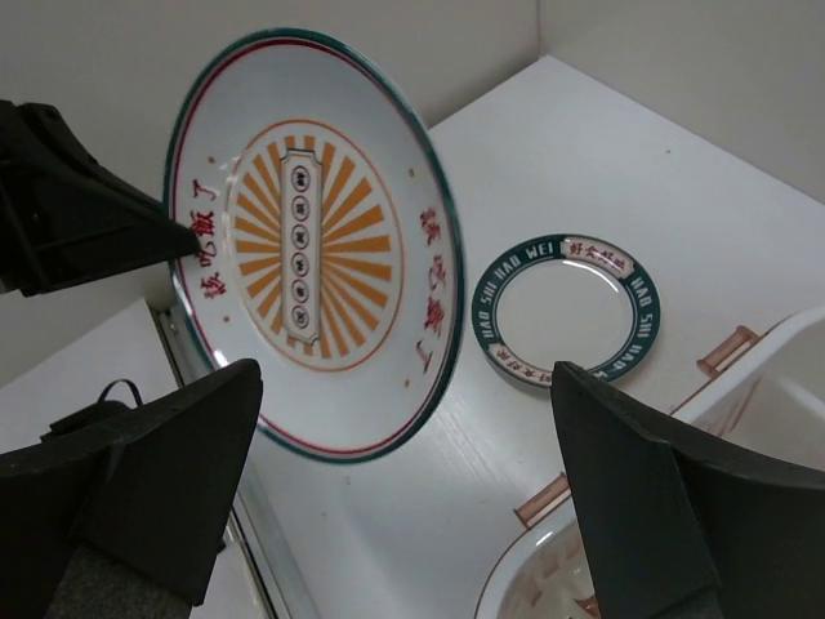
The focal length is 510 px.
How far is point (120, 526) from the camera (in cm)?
8.1
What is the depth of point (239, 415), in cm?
13.1
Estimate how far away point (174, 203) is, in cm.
28.3
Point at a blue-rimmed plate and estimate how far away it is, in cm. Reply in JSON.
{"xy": [304, 174], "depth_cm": 23.9}
